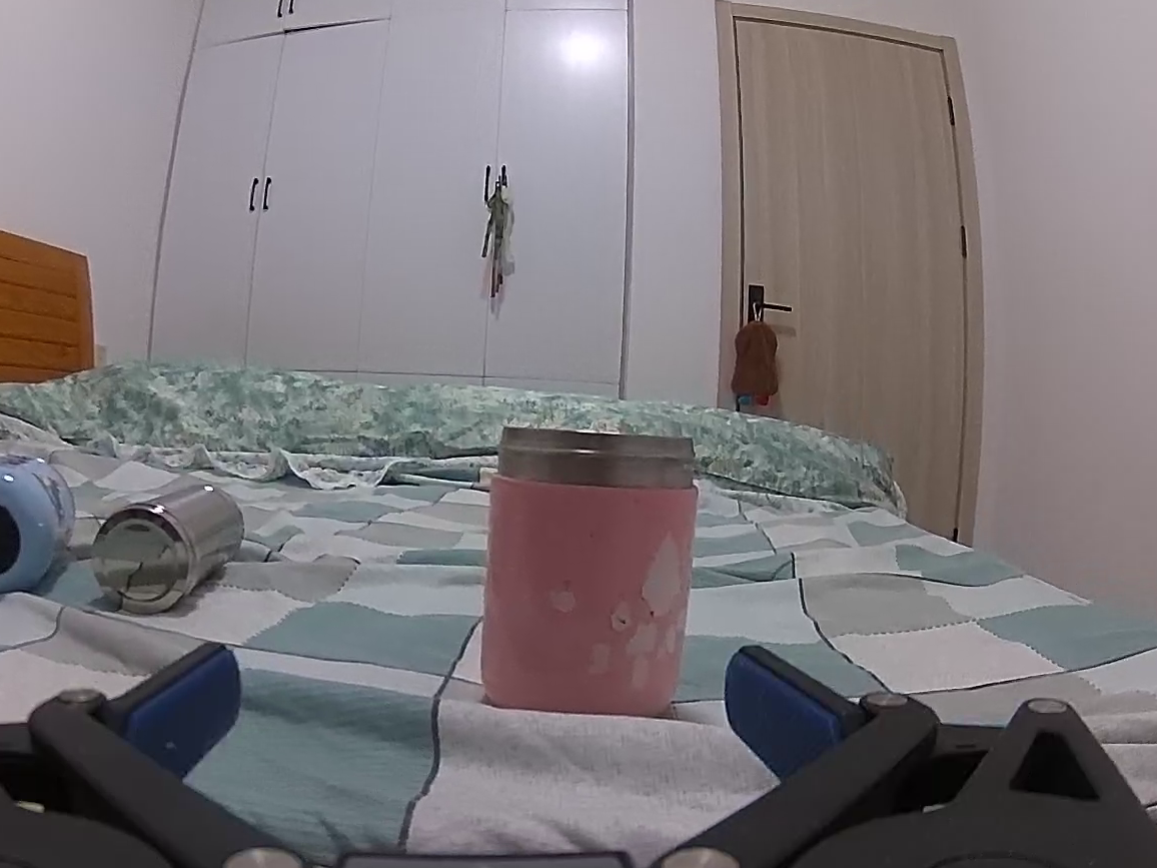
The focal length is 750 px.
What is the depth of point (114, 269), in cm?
239.1
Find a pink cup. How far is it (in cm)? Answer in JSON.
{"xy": [592, 518], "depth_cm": 26.6}
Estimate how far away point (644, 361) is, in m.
2.315
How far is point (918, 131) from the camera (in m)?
2.080
